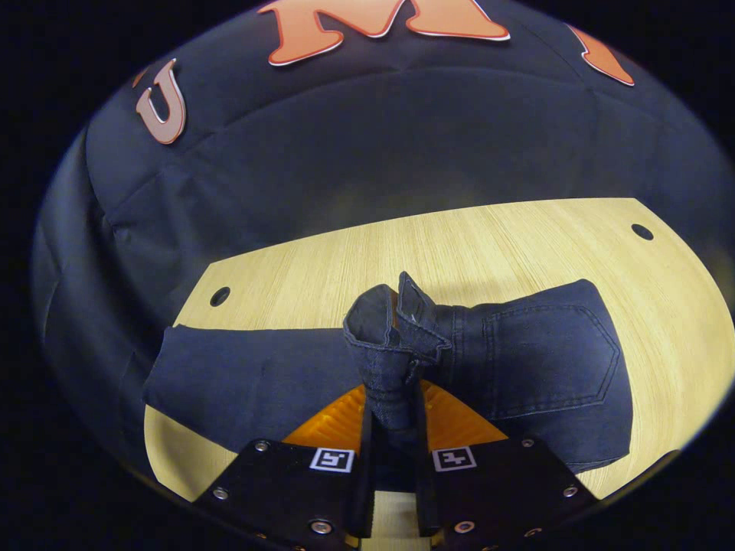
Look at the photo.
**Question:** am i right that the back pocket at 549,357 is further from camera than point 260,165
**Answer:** No

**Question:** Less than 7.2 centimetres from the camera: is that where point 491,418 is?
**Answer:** No

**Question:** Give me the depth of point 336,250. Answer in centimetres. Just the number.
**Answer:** 45.9

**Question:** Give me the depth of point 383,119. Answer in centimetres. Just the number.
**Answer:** 31.5

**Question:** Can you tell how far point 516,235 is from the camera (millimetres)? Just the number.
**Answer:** 342

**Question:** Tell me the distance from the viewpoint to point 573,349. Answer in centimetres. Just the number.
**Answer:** 14.6

